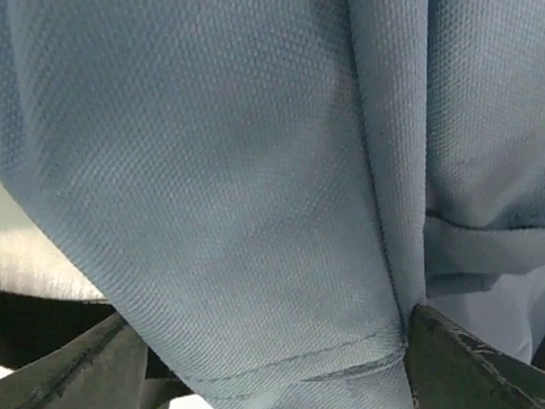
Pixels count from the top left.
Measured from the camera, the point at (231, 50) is 9.1cm away.
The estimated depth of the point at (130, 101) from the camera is 9.0cm.
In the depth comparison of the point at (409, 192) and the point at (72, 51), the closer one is the point at (72, 51).
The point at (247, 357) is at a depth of 13.2cm.
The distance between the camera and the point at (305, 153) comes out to 10.6cm.
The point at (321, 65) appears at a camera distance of 9.7cm.
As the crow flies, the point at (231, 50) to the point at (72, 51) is 2.4cm.
